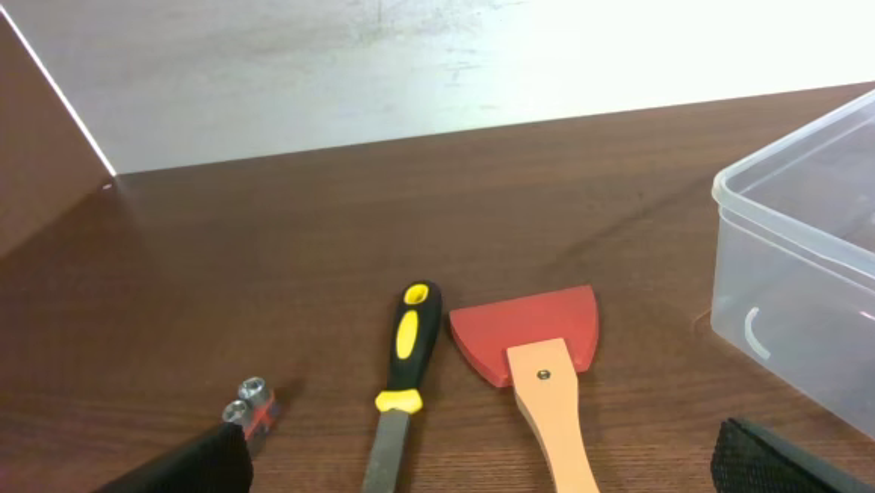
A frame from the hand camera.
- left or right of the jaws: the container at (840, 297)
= right
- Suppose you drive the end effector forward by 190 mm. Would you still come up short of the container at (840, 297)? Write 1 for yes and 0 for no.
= 0
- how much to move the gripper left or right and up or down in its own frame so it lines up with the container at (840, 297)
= 150 mm to the right; 26 mm down
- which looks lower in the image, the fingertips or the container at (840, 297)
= the fingertips
